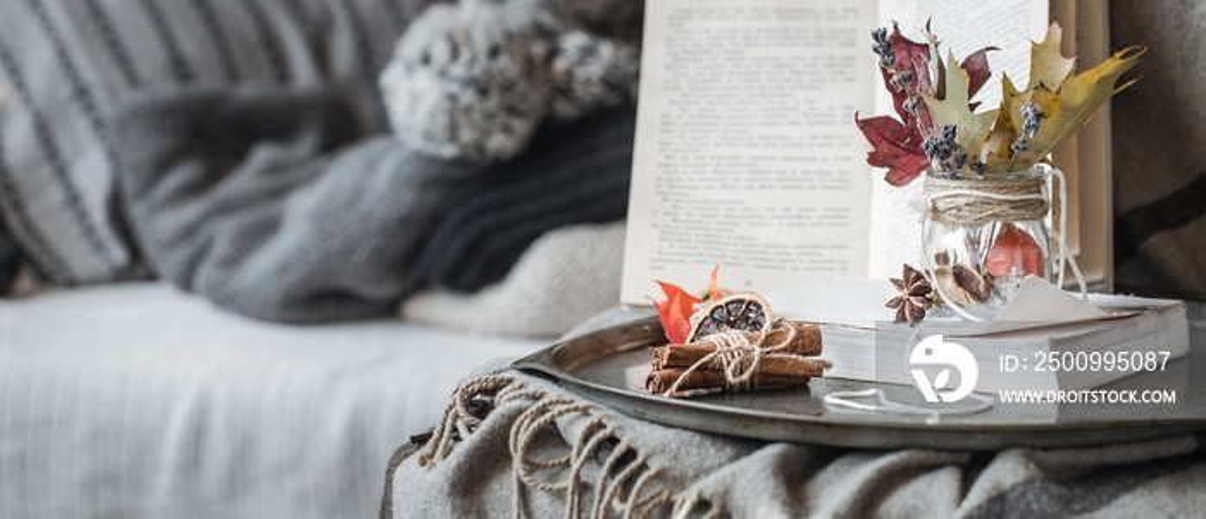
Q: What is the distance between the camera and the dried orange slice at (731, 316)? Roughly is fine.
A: 75 cm
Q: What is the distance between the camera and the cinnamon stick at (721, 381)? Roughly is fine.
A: 70 cm
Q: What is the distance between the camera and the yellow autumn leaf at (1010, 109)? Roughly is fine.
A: 70 cm
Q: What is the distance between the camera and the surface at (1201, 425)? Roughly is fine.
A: 63 cm
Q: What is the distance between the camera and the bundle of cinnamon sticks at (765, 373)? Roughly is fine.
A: 70 cm
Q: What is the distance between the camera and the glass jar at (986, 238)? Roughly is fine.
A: 71 cm
